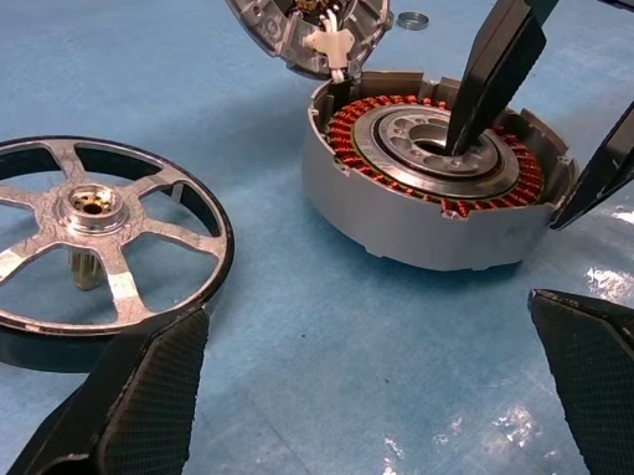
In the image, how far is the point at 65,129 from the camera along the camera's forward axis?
8.13 inches

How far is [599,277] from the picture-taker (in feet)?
0.561

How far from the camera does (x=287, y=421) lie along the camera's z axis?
0.402 ft

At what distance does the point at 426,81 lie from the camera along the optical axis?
0.201 metres

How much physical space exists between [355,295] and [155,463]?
0.291 ft

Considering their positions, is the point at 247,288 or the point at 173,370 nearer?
the point at 173,370

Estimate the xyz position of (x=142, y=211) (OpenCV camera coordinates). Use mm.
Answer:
(-51, -8, 144)

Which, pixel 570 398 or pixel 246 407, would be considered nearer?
pixel 570 398

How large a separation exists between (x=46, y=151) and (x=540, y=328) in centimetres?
15.1

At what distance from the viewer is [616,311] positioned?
0.258ft

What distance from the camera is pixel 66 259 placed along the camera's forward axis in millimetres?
157

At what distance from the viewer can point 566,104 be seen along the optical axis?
271 millimetres

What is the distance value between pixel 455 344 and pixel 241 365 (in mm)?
63

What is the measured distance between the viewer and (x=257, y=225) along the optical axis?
0.174m

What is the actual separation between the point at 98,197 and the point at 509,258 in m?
0.128

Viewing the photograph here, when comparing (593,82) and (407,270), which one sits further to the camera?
(593,82)

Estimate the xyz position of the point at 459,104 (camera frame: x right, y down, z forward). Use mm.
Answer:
(48, -44, 162)

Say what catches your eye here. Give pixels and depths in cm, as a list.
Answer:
- rotor (75,246): 12.6 cm
- housing (434,182): 15.6 cm
